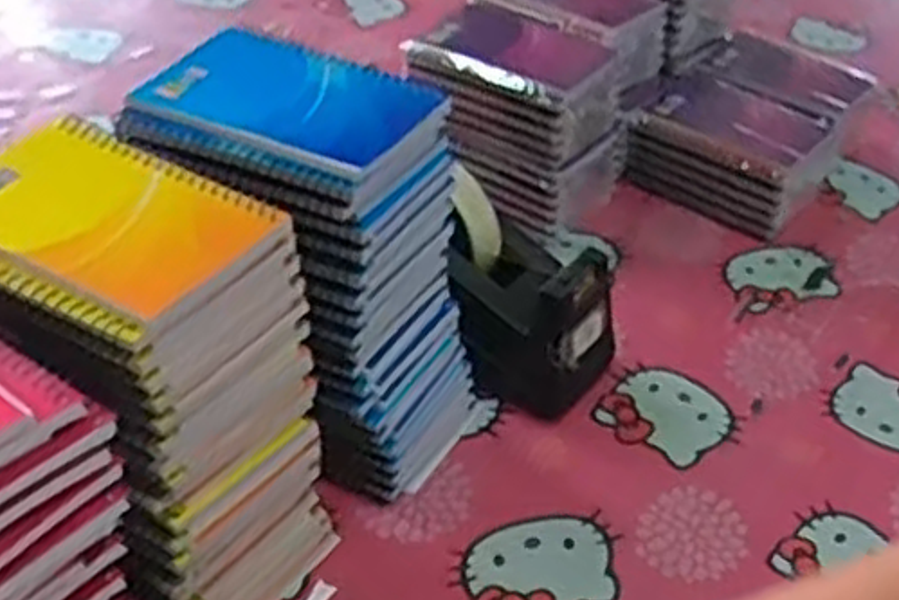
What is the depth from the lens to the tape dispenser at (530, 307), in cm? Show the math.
Opposite edges: (457, 165), (560, 418)
Real span across the line of sight: about 16.8 cm
Span in pixels = sqrt((560 - 457)^2 + (418 - 165)^2) = 273 px
Focal length: about 1100 px
Distance from the camera = focal length * real span / span in pixels = 1100 * 16.8 / 273 = 67.7 cm
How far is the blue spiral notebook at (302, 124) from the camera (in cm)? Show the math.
Opposite edges: (154, 75), (419, 166)
Real span across the line of sight: about 13.5 cm
Span in pixels = sqrt((419 - 154)^2 + (166 - 75)^2) = 280 px
Distance from the camera = focal length * real span / span in pixels = 1100 * 13.5 / 280 = 53.0 cm
